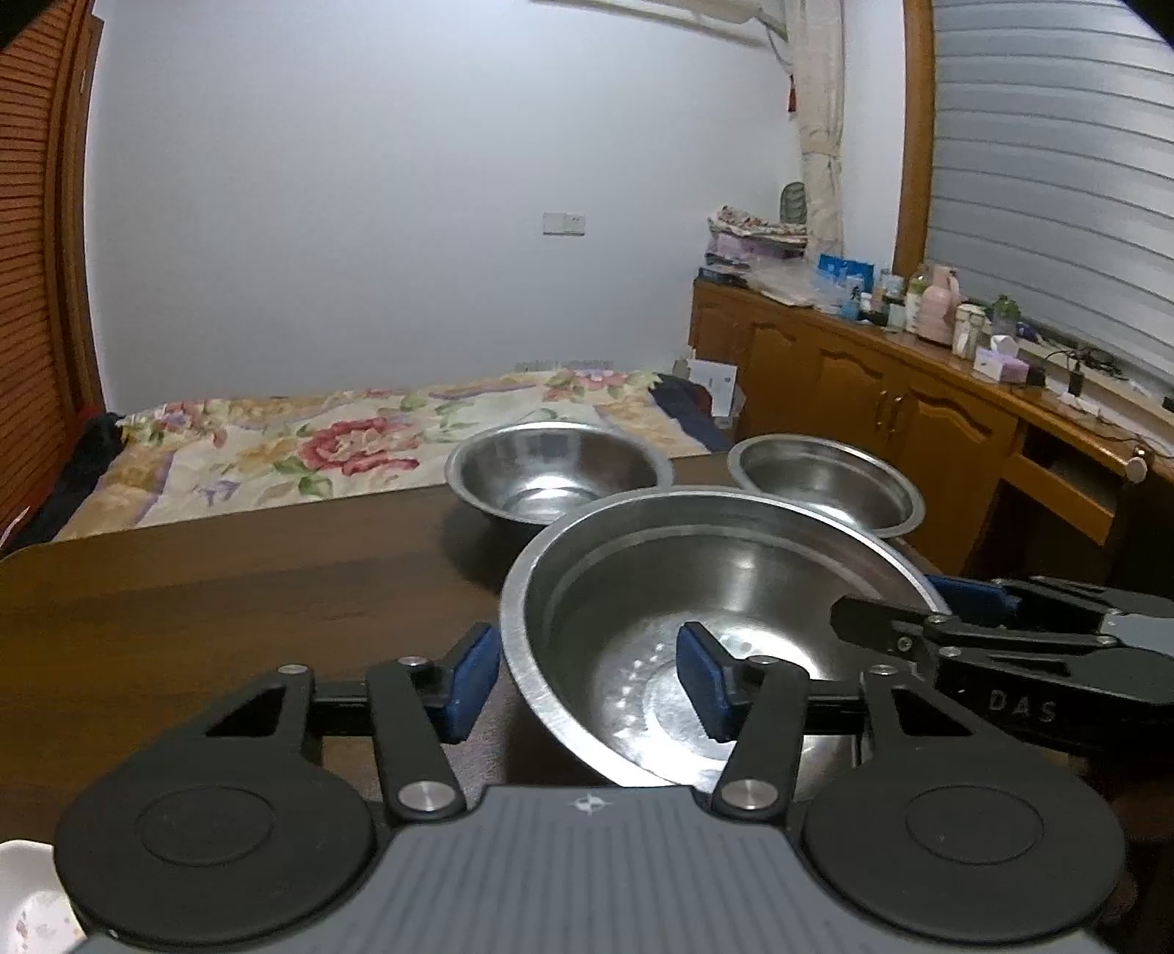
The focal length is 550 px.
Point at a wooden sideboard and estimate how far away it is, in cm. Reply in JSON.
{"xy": [984, 448], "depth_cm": 98.5}
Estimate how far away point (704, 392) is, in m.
1.380
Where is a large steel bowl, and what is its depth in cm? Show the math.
Pixel: (540, 472)
Edge pixels: (446, 473), (673, 473)
Span in the image = 673 - 446 = 227 px
Real span ~ 12.8 cm
Depth = focal length * real span / span in the image = 550 * 12.8 / 227 = 31.0 cm
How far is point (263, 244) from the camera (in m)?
1.466
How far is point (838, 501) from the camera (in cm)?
35.0
